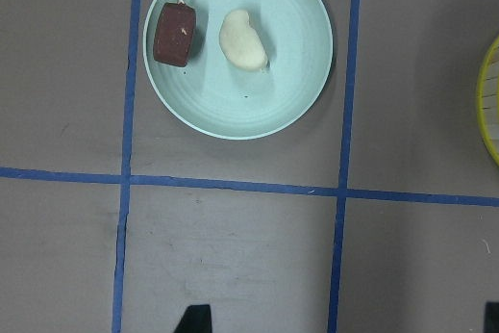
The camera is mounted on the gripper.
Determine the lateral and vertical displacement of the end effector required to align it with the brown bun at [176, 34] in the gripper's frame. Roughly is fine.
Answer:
15 centimetres left, then 15 centimetres up.
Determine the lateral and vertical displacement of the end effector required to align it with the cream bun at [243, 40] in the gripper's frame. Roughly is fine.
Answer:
8 centimetres left, then 14 centimetres up.
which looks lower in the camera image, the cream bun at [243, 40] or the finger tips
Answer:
The finger tips.
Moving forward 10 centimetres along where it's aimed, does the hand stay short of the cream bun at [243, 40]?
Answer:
Yes.
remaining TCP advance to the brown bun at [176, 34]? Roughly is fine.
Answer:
31 centimetres.
